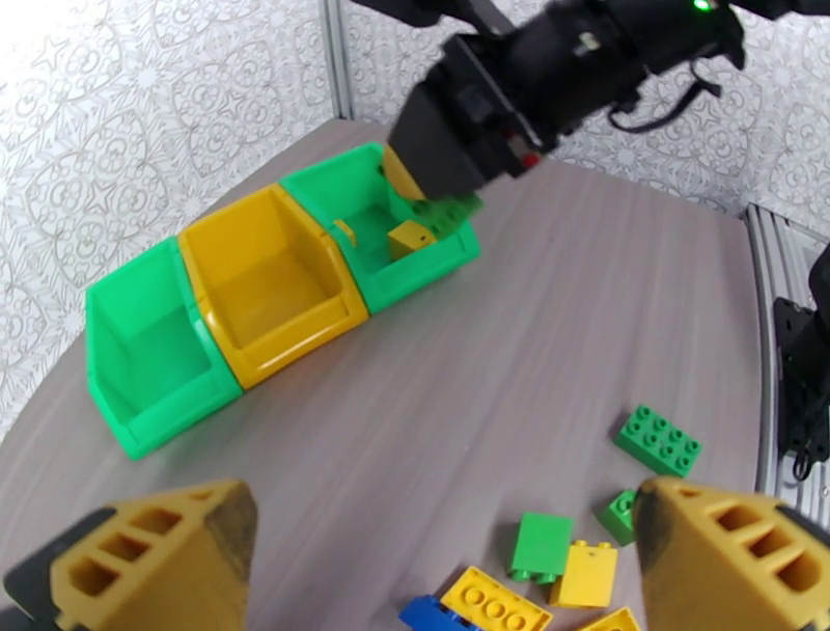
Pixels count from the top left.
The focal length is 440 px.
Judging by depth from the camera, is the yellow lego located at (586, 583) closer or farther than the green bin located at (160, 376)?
closer
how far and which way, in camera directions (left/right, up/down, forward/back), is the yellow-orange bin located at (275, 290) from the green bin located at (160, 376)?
10.3 centimeters to the right, then 8.3 centimeters up, then 7.0 centimeters forward
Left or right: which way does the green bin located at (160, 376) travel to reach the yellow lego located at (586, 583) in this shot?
right
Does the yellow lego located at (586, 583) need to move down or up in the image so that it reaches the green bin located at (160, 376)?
up
